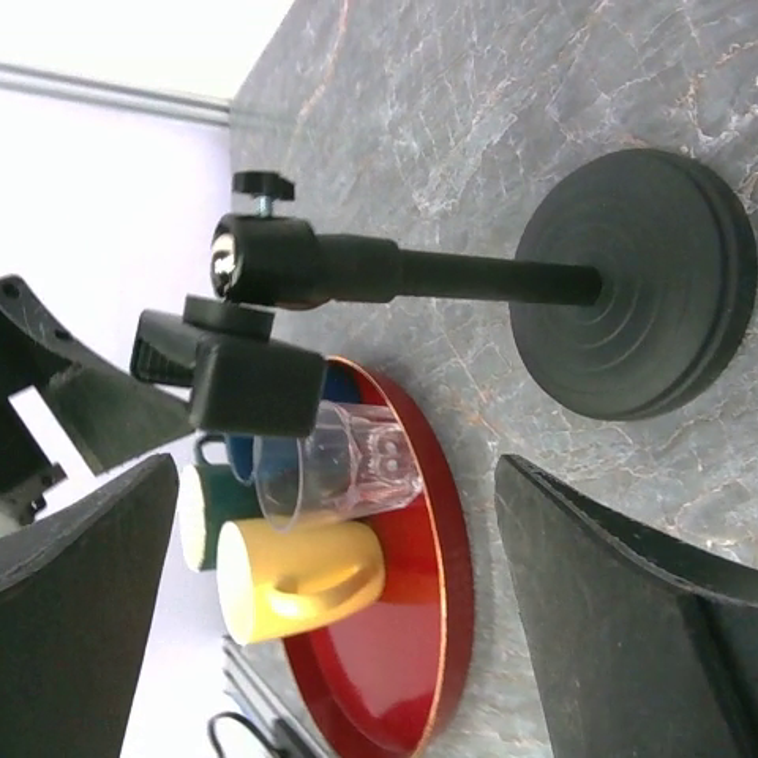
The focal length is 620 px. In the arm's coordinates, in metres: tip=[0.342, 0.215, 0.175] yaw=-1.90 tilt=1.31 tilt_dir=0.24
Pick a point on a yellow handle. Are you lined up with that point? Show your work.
Yellow handle: at (289, 604)
Spot straight below the gripper: (739, 452)
Gap right in the picture ≈ -0.212 m
Gap up in the picture ≈ -0.091 m
Picture right, in the arm's axes = (cos(yaw), sin(yaw)) = (cos(-1.90), sin(-1.90)) = (-0.323, -0.946)
Picture up, in the arm's axes = (-sin(yaw), cos(yaw)) = (0.946, -0.323)
Move = gap right * picture right + gap up * picture up = -0.212 * (-0.323, -0.946) + (-0.091) * (0.946, -0.323) = (-0.018, 0.230) m
Goal = tip + move = (0.342, 0.215) + (-0.018, 0.230) = (0.324, 0.445) m
Length of the move = sqrt((-0.018)^2 + 0.230^2) = 0.231 m
Lined up (within 0.02 m)? 0.231 >= 0.02, so no
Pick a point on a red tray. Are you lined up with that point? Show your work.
Red tray: at (381, 675)
Spot straight below the gripper: (739, 452)
Gap right in the picture ≈ -0.272 m
Gap up in the picture ≈ -0.168 m
Picture right, in the arm's axes = (cos(yaw), sin(yaw)) = (cos(-1.90), sin(-1.90)) = (-0.323, -0.946)
Picture up, in the arm's axes = (-sin(yaw), cos(yaw)) = (0.946, -0.323)
Move = gap right * picture right + gap up * picture up = -0.272 * (-0.323, -0.946) + (-0.168) * (0.946, -0.323) = (-0.071, 0.312) m
Goal = tip + move = (0.342, 0.215) + (-0.071, 0.312) = (0.271, 0.527) m
Length of the move = sqrt((-0.071)^2 + 0.312^2) = 0.320 m
Lined up (within 0.02 m)? 0.320 >= 0.02, so no
